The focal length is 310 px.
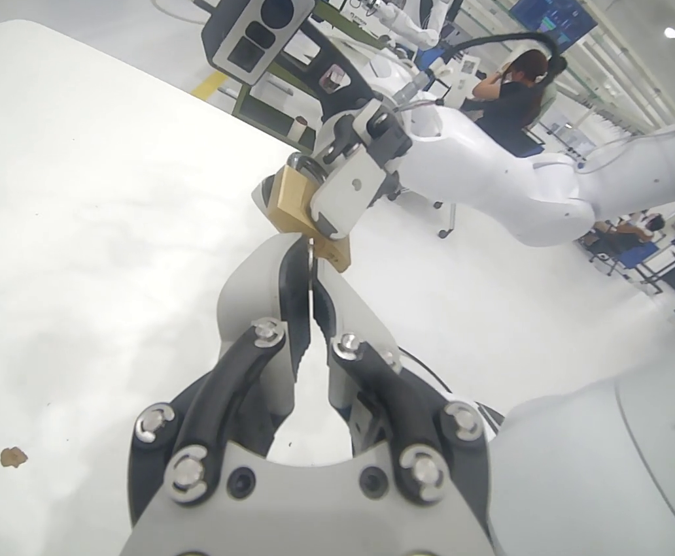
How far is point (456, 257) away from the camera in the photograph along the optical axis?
233.7cm

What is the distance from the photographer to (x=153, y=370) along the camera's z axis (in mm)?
237

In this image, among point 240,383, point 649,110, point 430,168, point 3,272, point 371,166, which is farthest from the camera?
point 649,110

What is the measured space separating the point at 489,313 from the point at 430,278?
49.0cm

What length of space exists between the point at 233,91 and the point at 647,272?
5.670 meters

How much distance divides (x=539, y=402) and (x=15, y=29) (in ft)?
3.014

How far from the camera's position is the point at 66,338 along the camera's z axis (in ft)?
0.707

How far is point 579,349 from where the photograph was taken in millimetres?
2485

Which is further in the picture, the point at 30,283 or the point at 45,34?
the point at 45,34

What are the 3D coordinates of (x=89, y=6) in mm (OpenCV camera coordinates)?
(-1693, -1860, 1800)

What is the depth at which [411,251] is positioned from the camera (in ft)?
6.605

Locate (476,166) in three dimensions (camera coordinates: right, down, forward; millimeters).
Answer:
(153, -123, 344)

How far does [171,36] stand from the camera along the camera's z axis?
2183 millimetres

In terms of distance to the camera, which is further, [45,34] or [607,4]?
[607,4]

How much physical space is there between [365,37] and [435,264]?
134.1cm

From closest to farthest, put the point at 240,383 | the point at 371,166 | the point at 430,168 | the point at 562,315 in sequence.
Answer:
the point at 240,383
the point at 371,166
the point at 430,168
the point at 562,315

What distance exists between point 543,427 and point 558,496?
7.0 cm

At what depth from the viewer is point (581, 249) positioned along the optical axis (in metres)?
4.318

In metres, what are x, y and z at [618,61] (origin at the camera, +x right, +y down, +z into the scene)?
(3.630, -2.766, 3.760)

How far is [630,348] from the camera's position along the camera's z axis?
3.156 m

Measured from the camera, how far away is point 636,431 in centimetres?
29.4

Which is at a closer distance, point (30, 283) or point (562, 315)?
point (30, 283)

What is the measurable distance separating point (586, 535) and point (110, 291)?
487 millimetres
